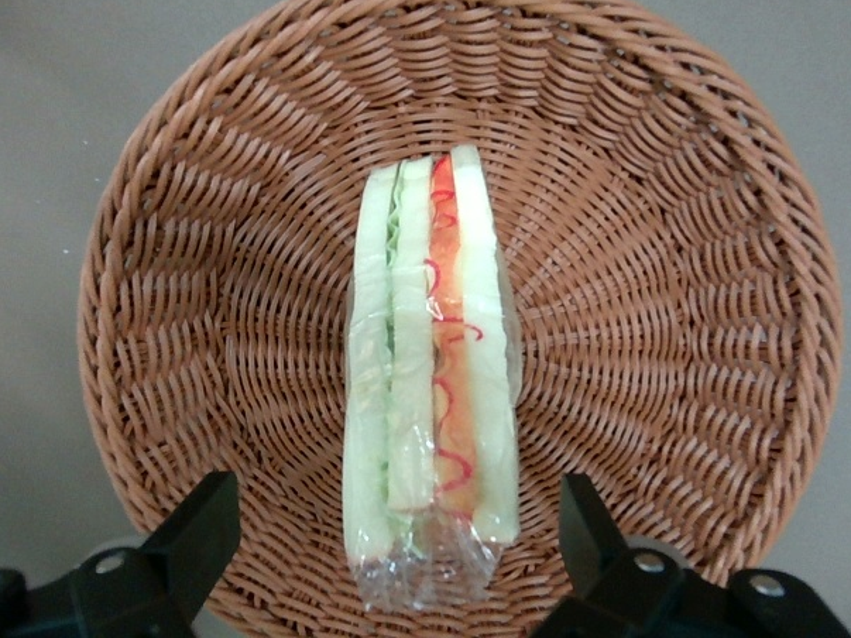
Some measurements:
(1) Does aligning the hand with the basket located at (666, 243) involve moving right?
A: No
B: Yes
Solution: B
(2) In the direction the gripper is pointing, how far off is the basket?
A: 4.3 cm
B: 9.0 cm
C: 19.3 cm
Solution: B
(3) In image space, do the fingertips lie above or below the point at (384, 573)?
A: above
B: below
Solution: A
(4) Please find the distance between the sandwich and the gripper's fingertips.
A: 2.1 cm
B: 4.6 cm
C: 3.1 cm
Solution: C
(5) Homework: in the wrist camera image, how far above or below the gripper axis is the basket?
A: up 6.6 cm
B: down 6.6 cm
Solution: A
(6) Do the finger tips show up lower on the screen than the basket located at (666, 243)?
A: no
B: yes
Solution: B
